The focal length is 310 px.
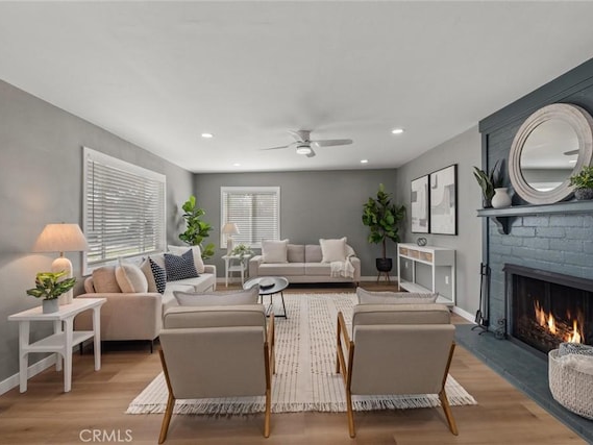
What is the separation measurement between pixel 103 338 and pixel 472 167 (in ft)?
15.8

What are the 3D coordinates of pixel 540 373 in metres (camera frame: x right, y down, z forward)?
(2.07, 1.28, 2.53)

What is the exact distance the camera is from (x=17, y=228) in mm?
2808

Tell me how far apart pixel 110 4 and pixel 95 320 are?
265 cm

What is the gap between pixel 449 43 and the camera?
205 centimetres

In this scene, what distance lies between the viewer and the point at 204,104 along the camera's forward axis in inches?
126

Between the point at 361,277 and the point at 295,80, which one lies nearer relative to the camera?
the point at 295,80

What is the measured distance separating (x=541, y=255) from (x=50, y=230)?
4.46m

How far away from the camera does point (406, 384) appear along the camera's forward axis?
6.66 feet

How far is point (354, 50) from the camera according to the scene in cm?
217

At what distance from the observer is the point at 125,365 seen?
3.14 meters

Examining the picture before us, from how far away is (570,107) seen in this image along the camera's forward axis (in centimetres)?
242

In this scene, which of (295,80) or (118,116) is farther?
(118,116)

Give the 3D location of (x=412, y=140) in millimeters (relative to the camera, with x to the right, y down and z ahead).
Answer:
(1757, -1241, 4616)

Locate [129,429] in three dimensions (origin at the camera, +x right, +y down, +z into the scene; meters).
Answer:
(-1.11, 1.40, 2.15)

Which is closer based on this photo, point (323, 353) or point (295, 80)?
point (295, 80)

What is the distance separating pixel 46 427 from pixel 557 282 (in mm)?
4087

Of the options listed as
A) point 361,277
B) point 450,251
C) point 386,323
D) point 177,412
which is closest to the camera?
point 386,323

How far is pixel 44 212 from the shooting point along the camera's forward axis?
3.11m

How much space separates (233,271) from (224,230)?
1045mm

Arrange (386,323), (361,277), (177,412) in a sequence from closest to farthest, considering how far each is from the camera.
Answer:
(386,323) < (177,412) < (361,277)

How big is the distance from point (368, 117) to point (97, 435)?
3.67 metres

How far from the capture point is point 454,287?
4.46 meters
